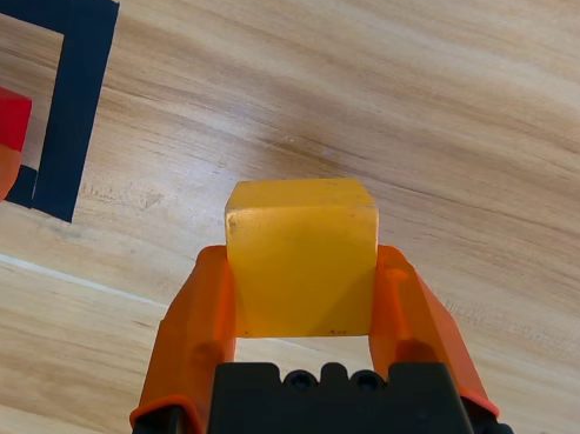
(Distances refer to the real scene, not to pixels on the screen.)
Distance from point x=232, y=85 to point x=459, y=289?
Answer:
Roughly 150 millimeters.
Depth of point x=246, y=419 from the viewer?
Answer:
Approximately 70 millimeters.
what is distance of point x=133, y=225 to the camera
Answer:
Depth: 222 millimeters.
Range to point x=445, y=77?
Answer:
That's 205 millimeters.
Camera-to-point x=232, y=85 range?
Answer:
Its depth is about 205 millimeters.
I need the actual distance from point x=133, y=225 to point x=379, y=433, not the on-screen one.
Answer:
Straight line: 180 millimeters.
Determine the distance from point x=445, y=77 to point x=246, y=419.
Answer:
I get 180 millimeters.
depth check: point x=459, y=289 vs point x=175, y=404, which is farther
Answer:
Point x=459, y=289, it's more distant.
